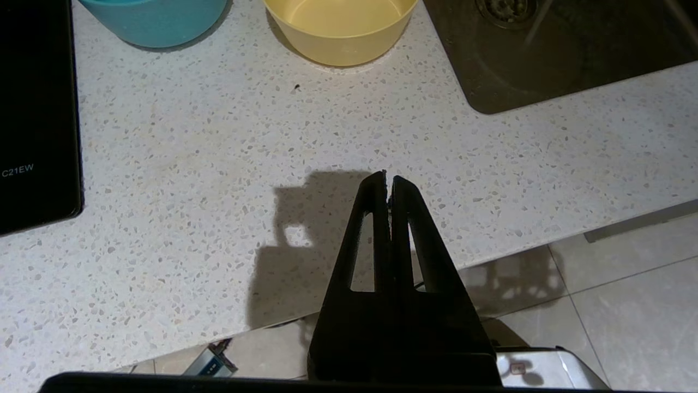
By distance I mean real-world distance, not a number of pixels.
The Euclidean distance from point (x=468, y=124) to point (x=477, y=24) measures 92 millimeters.
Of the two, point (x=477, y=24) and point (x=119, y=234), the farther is point (x=477, y=24).
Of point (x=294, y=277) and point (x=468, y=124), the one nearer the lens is point (x=294, y=277).
